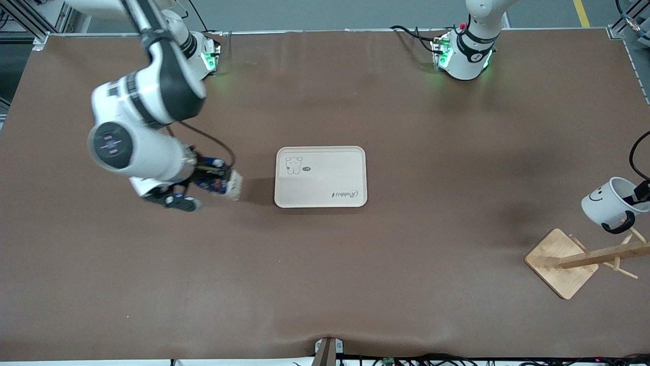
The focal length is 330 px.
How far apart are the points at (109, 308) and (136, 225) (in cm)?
25.6
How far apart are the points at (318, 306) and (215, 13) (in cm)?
230.1
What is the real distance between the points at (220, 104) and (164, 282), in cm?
64.4
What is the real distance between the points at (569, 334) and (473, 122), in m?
0.712
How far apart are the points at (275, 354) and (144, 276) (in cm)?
47.2
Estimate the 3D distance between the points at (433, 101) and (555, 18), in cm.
192.1
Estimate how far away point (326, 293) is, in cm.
100.8
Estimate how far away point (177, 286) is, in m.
1.022
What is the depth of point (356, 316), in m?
0.981
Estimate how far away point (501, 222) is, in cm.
106.9
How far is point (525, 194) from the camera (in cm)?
110.4
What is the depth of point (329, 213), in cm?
109.3
